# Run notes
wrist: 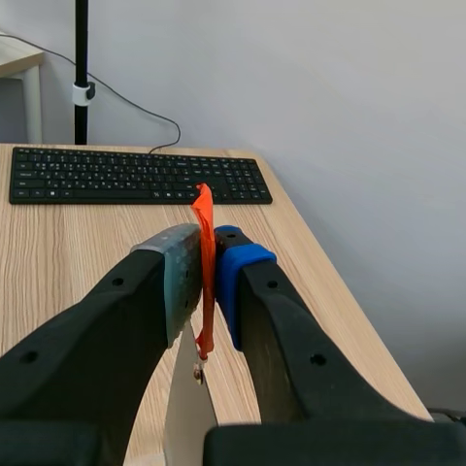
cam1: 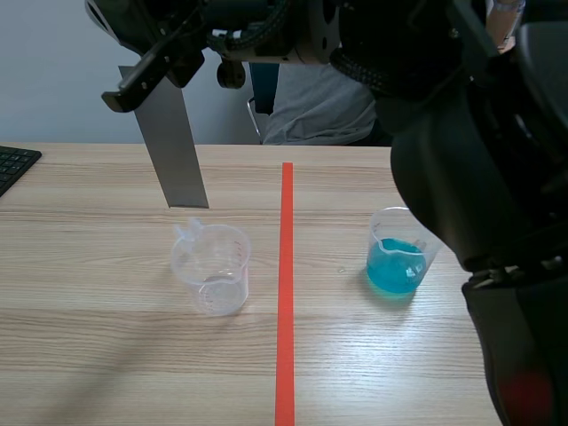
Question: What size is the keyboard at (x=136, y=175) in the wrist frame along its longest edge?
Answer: 0.406 meters

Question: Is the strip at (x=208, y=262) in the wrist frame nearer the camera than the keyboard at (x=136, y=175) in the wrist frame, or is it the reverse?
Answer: The strip

